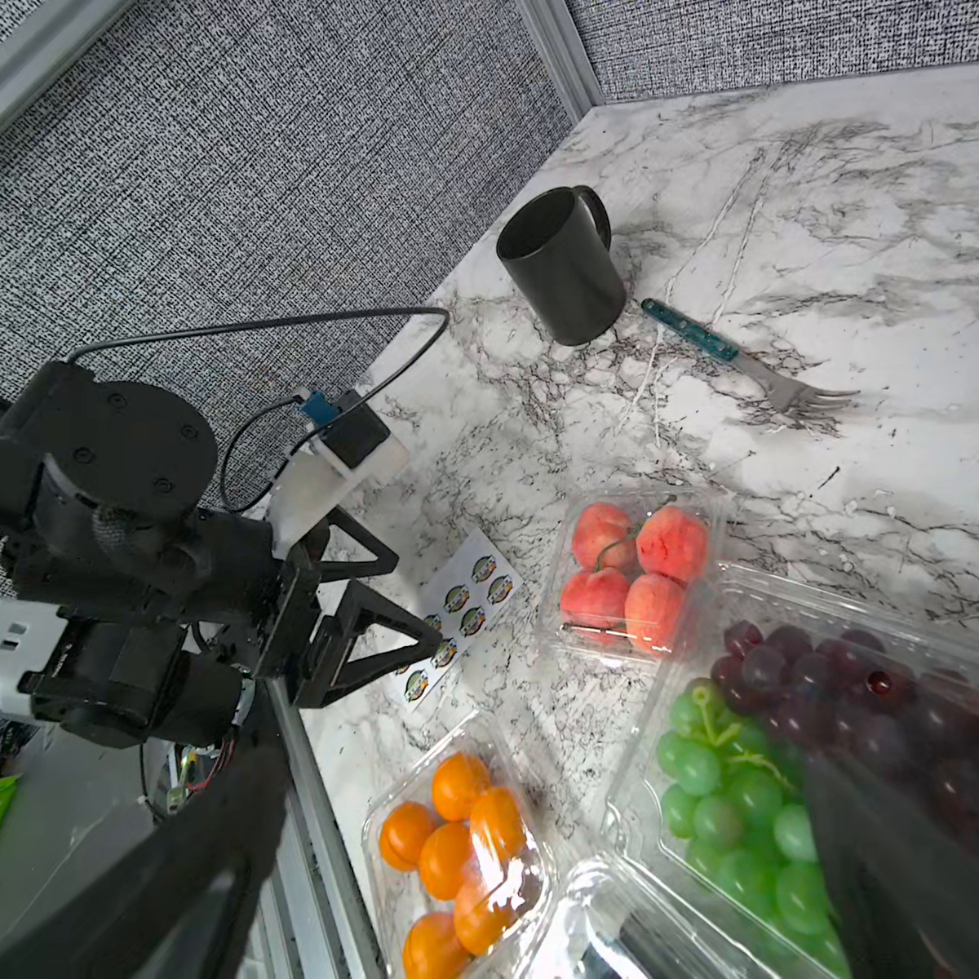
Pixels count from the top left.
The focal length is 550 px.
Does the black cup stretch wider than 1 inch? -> Yes
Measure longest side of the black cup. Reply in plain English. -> End to end, the black cup spans about 5.0 inches.
